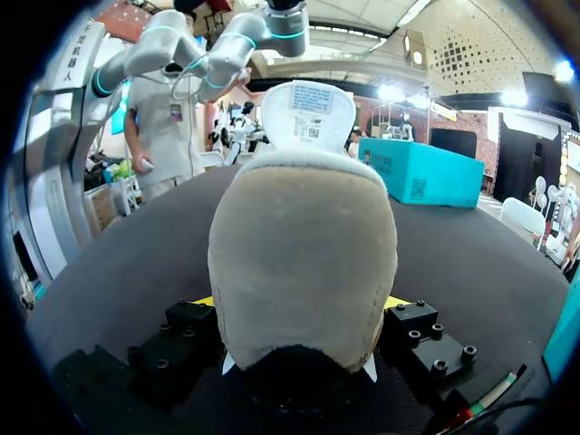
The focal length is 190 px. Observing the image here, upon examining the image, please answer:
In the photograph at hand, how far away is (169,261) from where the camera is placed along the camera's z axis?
7.40 inches

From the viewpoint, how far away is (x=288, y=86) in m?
0.124

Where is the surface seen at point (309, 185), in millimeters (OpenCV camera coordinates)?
(2, -10, 50)

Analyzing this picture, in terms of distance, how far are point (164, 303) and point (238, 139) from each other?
3.348m

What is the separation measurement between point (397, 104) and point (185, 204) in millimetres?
6709

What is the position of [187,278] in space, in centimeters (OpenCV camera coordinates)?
(-12.0, 5.8, 16.6)

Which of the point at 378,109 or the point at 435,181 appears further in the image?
the point at 378,109

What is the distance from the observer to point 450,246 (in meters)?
0.225

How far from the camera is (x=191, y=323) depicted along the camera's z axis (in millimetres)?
63

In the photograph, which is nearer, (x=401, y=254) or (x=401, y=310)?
(x=401, y=310)

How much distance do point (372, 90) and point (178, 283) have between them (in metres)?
7.283

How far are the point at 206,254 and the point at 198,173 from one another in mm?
815

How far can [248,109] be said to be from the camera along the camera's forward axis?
9.117 feet

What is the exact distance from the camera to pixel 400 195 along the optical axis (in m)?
0.395

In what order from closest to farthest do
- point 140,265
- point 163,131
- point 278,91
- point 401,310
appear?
point 401,310 → point 278,91 → point 140,265 → point 163,131

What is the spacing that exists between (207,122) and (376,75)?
5.678 m

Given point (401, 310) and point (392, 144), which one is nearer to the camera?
point (401, 310)

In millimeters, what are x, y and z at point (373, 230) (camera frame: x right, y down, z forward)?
(21, 2, 52)

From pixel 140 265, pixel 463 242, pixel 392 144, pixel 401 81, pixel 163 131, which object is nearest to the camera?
pixel 140 265

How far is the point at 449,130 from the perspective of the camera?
404.0cm

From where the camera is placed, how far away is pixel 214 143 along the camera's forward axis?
3609 millimetres

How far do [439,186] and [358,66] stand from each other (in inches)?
275.85

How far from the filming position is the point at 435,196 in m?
0.378
